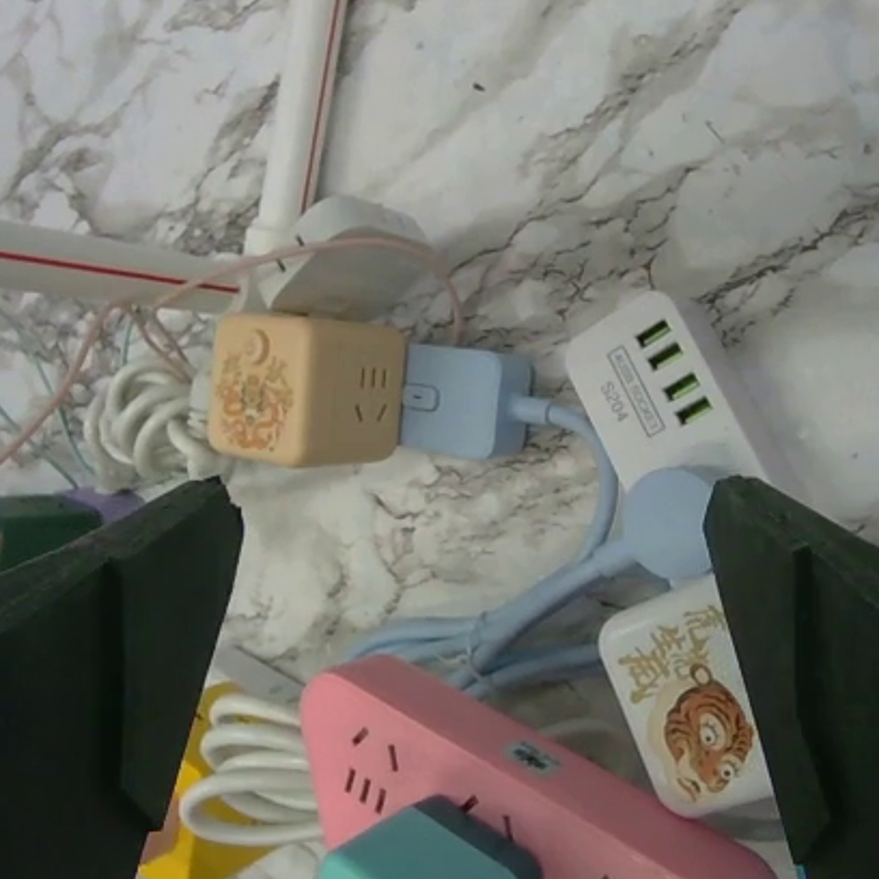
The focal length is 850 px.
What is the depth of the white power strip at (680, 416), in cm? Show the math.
Actual span ~ 5.3 cm
Endpoints: (609, 456), (742, 383)
Span in pixels = sqrt((742 - 609)**2 + (456 - 383)**2) = 152 px
Distance = focal length * actual span / span in pixels = 850 * 5.3 / 152 = 29.6 cm
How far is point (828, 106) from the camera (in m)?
0.300
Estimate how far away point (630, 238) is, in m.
0.339
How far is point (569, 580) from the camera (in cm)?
29.7
